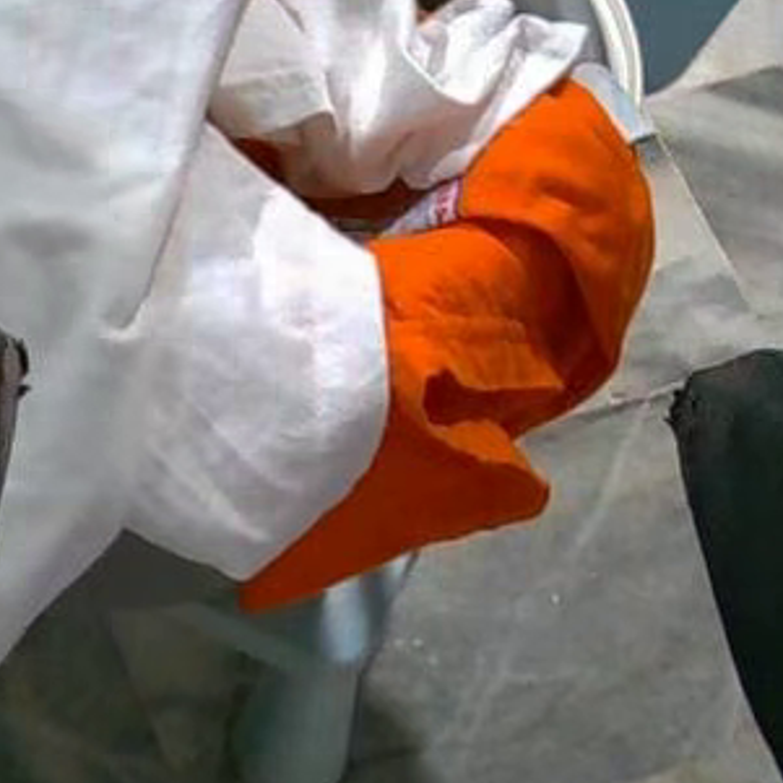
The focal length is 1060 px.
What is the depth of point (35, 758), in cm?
76.7
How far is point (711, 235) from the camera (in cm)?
109.9
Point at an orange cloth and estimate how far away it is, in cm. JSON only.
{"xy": [508, 316], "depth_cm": 29.6}
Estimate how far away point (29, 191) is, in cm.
25.4
